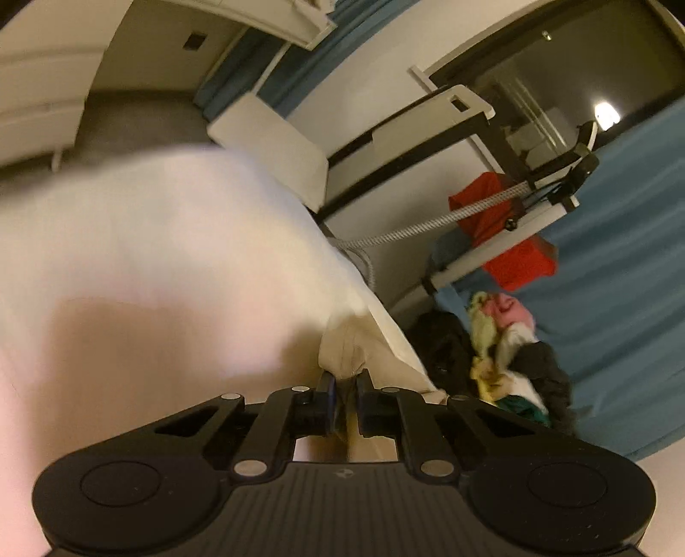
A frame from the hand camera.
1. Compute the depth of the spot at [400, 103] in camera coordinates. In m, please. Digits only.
1.25
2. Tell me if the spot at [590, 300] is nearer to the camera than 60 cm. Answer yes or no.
no
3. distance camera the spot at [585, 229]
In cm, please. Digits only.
103
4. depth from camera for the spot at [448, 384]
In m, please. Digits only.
0.87
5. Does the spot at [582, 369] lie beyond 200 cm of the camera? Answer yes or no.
no
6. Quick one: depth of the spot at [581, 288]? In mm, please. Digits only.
1118
